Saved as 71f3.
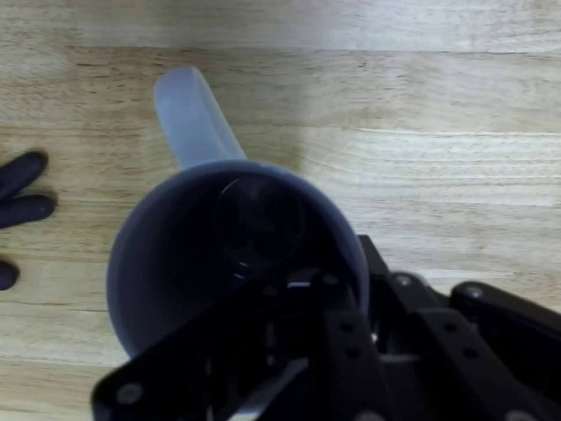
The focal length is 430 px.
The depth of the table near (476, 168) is twelve inches.
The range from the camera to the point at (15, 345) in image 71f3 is fourteen inches.
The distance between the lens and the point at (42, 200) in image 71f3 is twelve inches.
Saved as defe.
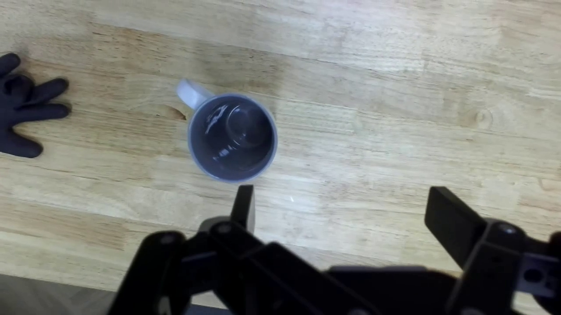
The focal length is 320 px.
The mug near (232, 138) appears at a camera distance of seventeen inches.
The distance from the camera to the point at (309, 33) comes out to sixteen inches.
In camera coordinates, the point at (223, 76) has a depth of sixteen inches.
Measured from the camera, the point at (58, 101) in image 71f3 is twelve inches away.
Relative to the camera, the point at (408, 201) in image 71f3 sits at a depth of twelve inches.
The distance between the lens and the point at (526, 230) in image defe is eighteen inches.
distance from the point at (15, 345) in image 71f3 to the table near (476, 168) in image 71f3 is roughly sixteen inches
